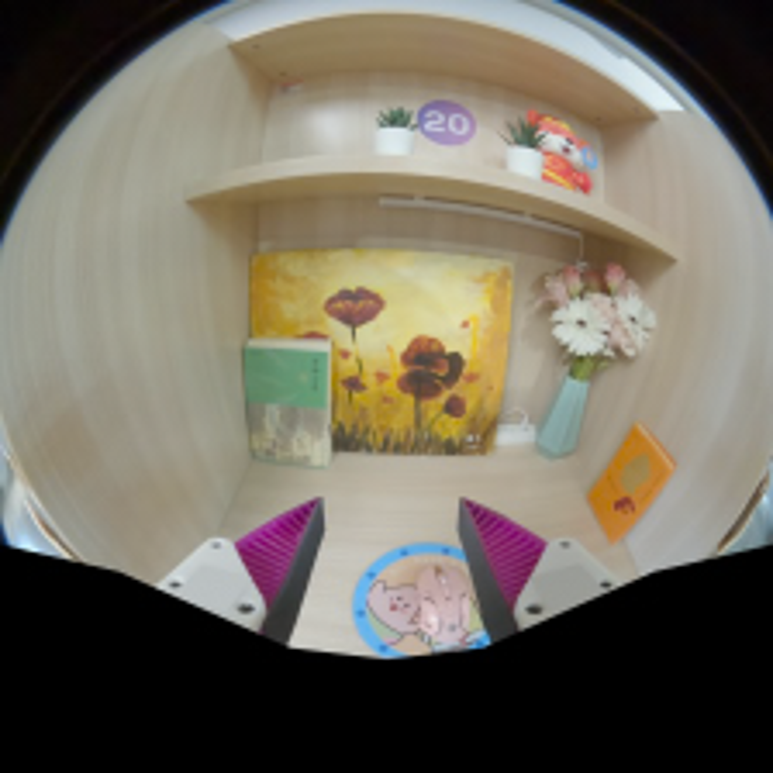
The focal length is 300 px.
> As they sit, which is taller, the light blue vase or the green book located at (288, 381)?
The green book
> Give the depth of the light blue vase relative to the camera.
0.555 meters
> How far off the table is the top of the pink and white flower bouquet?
0.414 meters
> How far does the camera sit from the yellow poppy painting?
0.541 meters
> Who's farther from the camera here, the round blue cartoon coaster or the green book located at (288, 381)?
The green book
